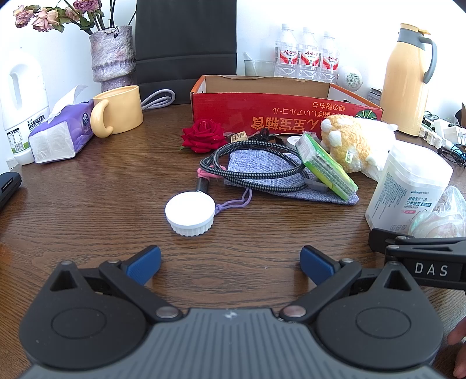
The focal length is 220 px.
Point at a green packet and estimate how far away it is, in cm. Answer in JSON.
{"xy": [326, 166], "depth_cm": 18.2}
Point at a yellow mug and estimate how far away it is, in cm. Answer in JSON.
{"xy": [117, 110], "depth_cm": 33.7}
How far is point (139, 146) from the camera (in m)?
0.309
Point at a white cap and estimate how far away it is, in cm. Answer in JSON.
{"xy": [190, 214], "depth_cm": 17.1}
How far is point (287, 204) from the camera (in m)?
0.206
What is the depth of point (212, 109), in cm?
29.9
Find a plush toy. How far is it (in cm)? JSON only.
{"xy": [349, 142], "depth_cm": 21.5}
